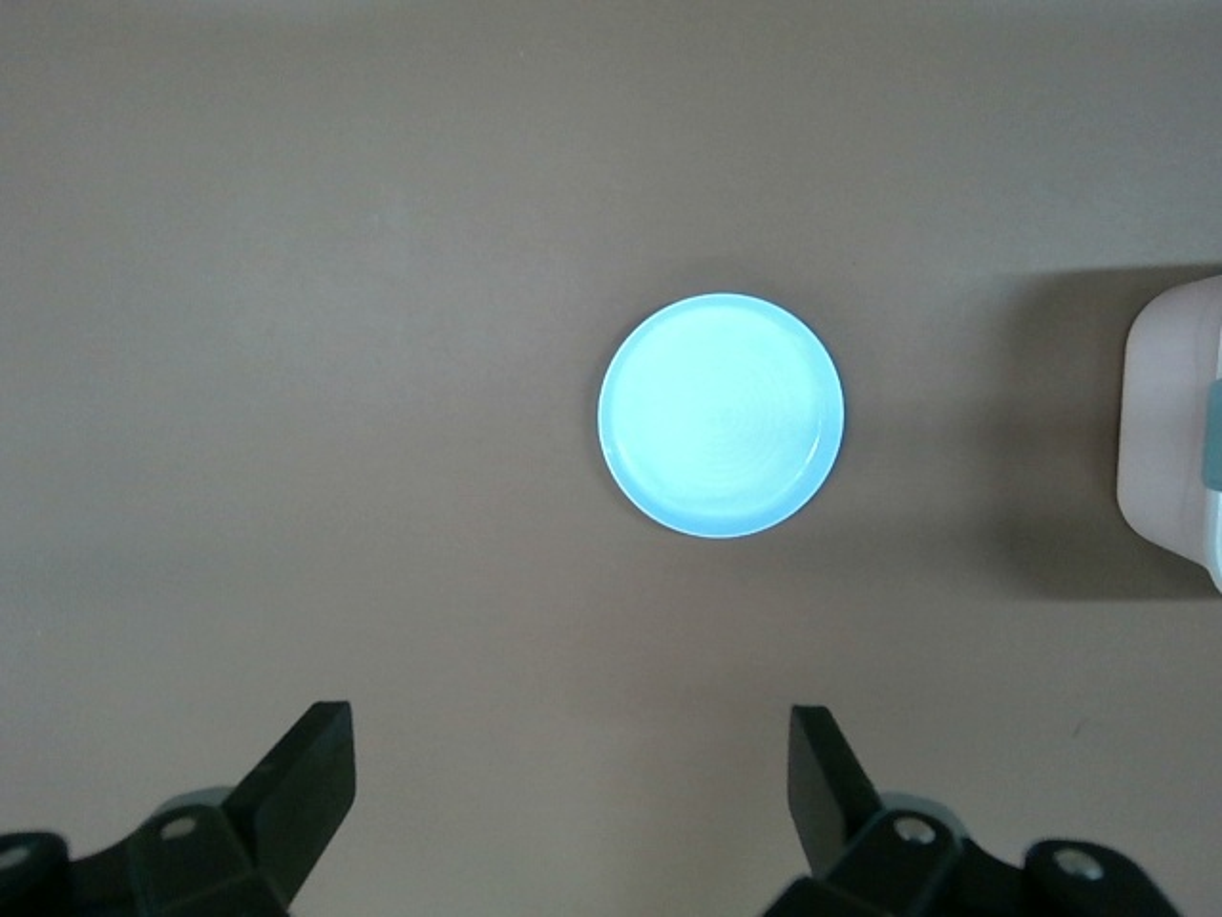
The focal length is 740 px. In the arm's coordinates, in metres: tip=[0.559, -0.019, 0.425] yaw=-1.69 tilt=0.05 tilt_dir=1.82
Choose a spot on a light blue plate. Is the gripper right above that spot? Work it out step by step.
Light blue plate: pixel (722, 396)
Where the gripper would land: (627, 491)
Offset right in the image ≈ 0.075 m
Offset up in the image ≈ 0.071 m
Image right, in the arm's axes = (cos(yaw), sin(yaw)) = (cos(-1.69), sin(-1.69)) = (-0.119, -0.993)
Image up, in the arm's axes = (-sin(yaw), cos(yaw)) = (0.993, -0.119)
Move = offset right × image right + offset up × image up = 0.075 × (-0.119, -0.993) + 0.071 × (0.993, -0.119) = (0.062, -0.083) m
Goal = tip + move = (0.559, -0.019) + (0.062, -0.083) = (0.621, -0.102) m
Length of the move = √(0.062² + (-0.083)²) = 0.104 m
Lined up (within 0.02 m)? 0.104 ≥ 0.02, so no
